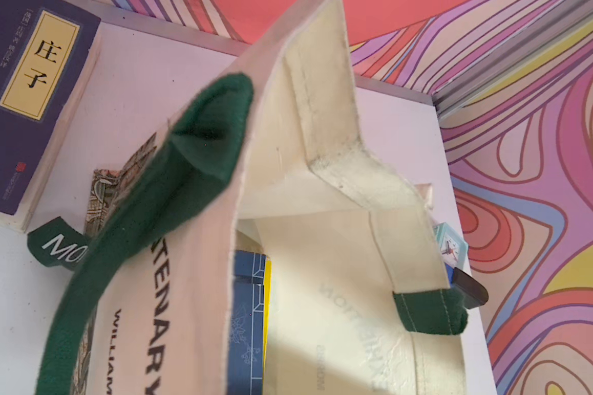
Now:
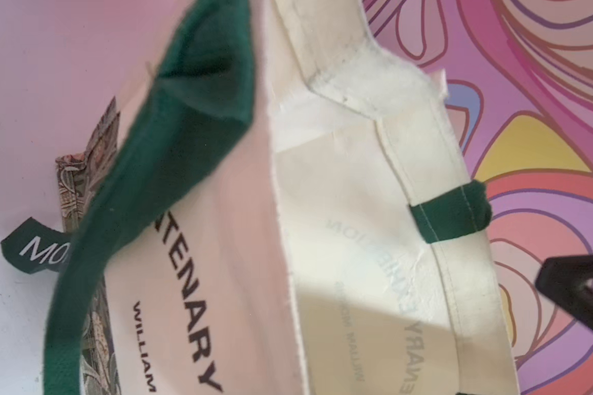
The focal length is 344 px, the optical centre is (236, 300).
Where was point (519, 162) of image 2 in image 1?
out of view
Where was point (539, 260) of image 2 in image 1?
out of view
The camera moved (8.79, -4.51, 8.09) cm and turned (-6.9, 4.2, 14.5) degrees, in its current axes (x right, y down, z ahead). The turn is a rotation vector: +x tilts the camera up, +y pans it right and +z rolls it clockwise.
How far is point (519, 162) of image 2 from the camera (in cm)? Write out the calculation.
Same point in image 1: out of view, so can't triangulate
Estimated depth: about 41.7 cm
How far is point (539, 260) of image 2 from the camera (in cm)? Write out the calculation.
Same point in image 1: out of view, so can't triangulate
Estimated depth: about 43.4 cm
